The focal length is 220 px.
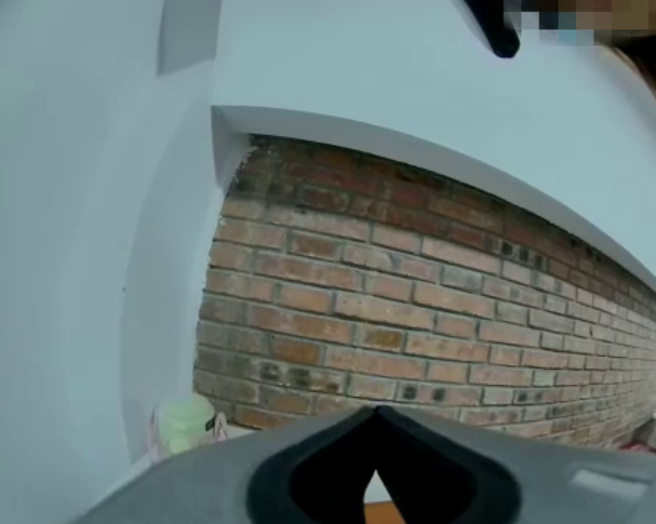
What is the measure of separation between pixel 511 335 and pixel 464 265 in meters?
0.24

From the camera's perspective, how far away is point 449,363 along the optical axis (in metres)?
0.45

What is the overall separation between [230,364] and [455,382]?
53.7cm

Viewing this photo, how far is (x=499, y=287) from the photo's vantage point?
0.47 m

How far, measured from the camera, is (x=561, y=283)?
0.47 meters

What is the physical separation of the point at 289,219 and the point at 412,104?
0.36 metres

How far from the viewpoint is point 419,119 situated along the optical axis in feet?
1.30

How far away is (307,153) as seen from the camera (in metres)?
0.55

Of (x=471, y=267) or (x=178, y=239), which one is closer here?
(x=178, y=239)

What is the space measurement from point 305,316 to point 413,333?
24.8 cm

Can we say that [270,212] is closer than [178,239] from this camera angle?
No

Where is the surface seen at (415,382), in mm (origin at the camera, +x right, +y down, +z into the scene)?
(196, 279, 440)

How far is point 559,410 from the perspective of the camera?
1.264 feet

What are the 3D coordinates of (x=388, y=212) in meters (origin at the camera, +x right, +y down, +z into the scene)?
(0.140, -0.120, 0.518)

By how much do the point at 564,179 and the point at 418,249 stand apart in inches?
17.73

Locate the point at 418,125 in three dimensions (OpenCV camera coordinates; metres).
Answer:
(0.163, -0.277, 0.394)

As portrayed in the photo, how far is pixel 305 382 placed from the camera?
45.1 cm

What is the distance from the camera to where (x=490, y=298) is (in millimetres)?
470

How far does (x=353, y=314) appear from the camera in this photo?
18.73 inches

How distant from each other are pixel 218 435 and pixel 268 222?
0.42 meters

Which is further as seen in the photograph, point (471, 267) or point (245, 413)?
point (471, 267)
